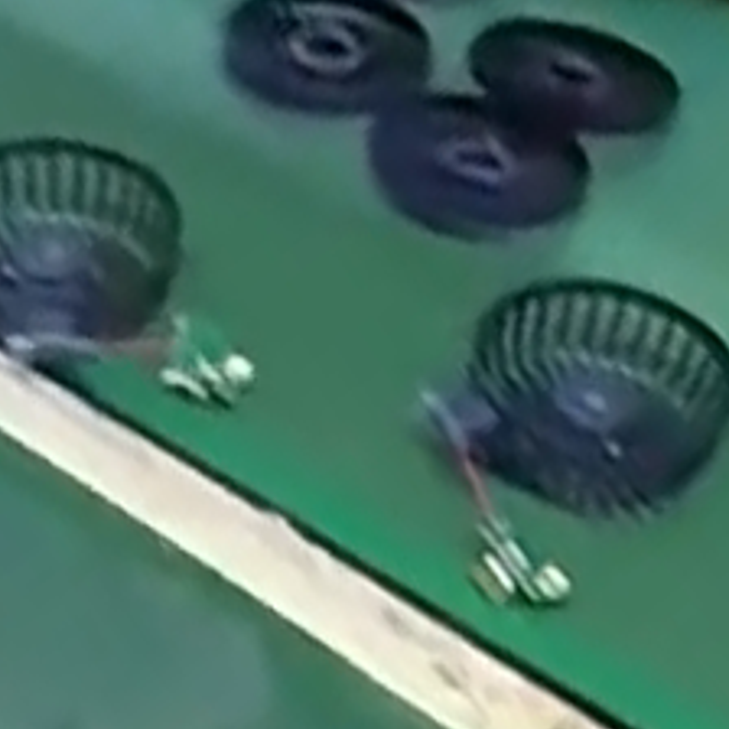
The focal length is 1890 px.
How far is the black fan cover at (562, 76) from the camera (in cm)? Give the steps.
Edges: (471, 44), (675, 111)
Physical size ~ 8.9 cm
Apparent size = sqrt((675 - 471)**2 + (111 - 44)**2) = 215 px
Depth = focal length * physical size / apparent size = 1890 * 8.9 / 215 = 78.2 cm
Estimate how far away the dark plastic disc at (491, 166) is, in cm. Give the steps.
Edges: (372, 121), (577, 208)
Physical size ~ 8.9 cm
Apparent size = sqrt((577 - 372)**2 + (208 - 121)**2) = 223 px
Depth = focal length * physical size / apparent size = 1890 * 8.9 / 223 = 75.4 cm
